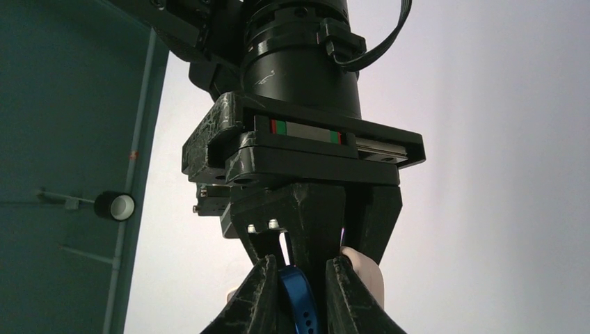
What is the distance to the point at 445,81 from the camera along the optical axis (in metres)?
0.469

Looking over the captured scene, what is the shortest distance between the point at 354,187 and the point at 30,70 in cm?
215.8

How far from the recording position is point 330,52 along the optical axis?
0.416 ft

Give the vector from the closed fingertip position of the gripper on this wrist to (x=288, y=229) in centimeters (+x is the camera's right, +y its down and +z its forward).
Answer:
(-0.5, -1.2, 1.3)

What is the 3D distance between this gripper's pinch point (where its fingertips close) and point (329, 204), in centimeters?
2.5

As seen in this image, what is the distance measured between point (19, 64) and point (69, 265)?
120.4 centimetres

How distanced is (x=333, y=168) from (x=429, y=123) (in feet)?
1.377

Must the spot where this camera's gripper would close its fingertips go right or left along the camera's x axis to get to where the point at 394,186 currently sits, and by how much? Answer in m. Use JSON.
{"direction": "right", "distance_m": 0.038}

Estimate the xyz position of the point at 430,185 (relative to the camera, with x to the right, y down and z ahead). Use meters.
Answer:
(0.205, 0.029, 0.459)

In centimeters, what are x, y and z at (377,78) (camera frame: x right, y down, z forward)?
(13.8, -14.9, 51.1)

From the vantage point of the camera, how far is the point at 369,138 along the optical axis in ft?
0.411

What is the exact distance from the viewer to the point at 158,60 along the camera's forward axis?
192.7 centimetres

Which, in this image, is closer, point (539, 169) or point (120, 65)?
point (539, 169)

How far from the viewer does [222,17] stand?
0.543 ft

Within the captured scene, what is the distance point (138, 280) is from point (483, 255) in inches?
26.73

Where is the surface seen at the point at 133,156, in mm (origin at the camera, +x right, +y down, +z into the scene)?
(-1016, -58, 1876)

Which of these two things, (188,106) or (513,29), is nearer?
(513,29)

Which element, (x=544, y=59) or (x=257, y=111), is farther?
(x=544, y=59)

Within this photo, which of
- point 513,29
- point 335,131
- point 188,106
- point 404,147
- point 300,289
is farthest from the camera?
point 188,106

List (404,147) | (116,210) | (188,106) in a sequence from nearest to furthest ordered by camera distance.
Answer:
(404,147), (188,106), (116,210)

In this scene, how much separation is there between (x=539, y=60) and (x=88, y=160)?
216.8 cm

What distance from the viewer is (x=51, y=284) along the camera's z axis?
1813 millimetres

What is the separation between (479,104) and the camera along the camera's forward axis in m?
0.446

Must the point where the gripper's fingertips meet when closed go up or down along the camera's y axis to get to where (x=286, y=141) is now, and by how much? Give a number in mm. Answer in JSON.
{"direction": "up", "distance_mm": 42}

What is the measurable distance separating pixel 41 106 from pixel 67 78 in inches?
8.33

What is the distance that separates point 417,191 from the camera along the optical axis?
1.527 feet

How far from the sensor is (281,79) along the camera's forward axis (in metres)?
0.123
